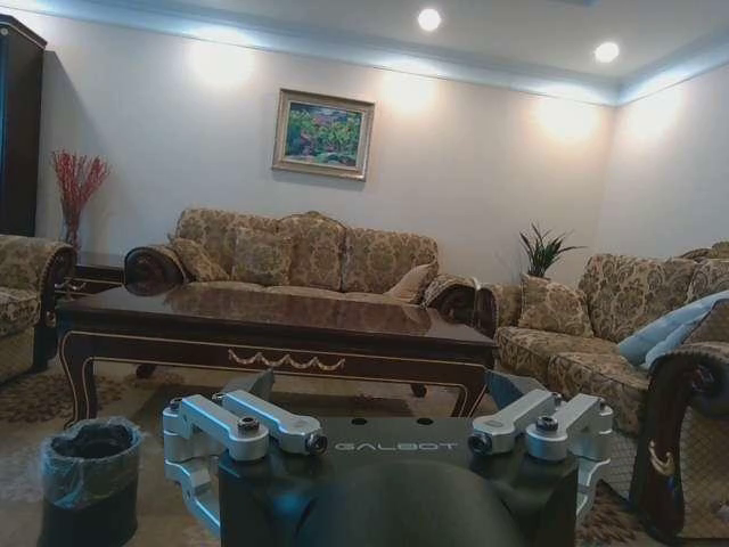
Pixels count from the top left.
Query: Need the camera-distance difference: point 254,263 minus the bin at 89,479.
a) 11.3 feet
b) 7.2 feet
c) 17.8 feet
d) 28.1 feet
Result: b
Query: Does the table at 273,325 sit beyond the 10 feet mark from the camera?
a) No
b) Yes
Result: a
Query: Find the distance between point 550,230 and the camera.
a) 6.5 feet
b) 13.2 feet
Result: b
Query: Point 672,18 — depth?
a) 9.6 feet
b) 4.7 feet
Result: a
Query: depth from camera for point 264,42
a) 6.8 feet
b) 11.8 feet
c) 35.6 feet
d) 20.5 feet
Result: b
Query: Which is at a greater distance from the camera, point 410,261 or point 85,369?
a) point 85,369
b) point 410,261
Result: b
